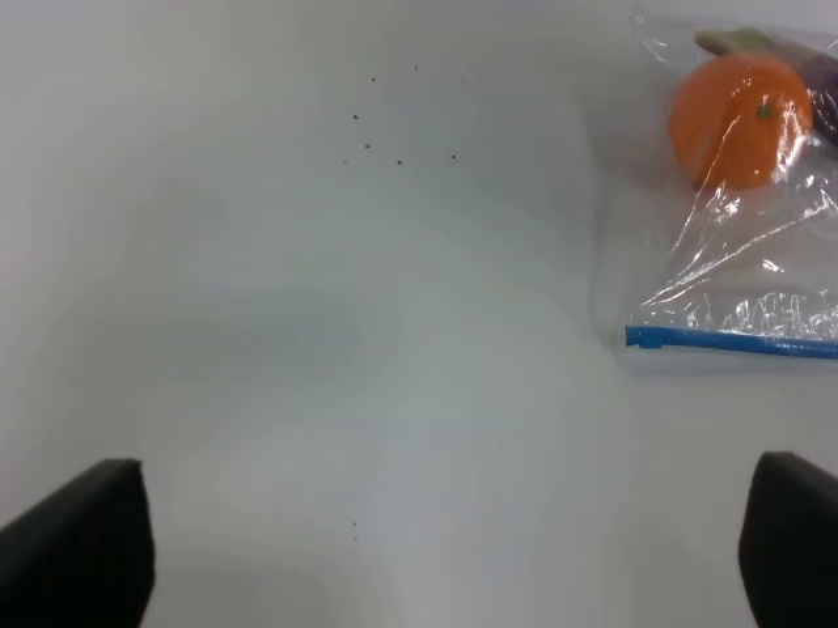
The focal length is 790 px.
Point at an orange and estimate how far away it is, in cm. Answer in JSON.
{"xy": [740, 117], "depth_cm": 47.1}
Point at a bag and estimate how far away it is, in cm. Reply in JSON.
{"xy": [740, 278], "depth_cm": 47.8}
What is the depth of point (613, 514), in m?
0.391
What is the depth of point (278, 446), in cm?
40.7
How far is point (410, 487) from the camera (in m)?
0.396
